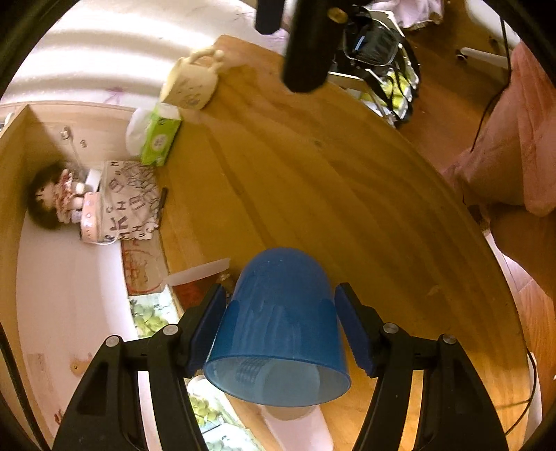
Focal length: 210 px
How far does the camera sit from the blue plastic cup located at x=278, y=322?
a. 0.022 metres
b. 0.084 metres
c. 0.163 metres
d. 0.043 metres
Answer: b.
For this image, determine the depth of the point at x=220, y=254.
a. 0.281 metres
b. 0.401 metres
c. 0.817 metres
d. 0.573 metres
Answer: a.
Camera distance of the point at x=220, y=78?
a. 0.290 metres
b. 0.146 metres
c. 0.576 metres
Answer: a.
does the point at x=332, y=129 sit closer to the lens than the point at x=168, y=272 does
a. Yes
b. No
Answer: a.
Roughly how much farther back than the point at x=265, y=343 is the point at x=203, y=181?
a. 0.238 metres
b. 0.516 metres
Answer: a.
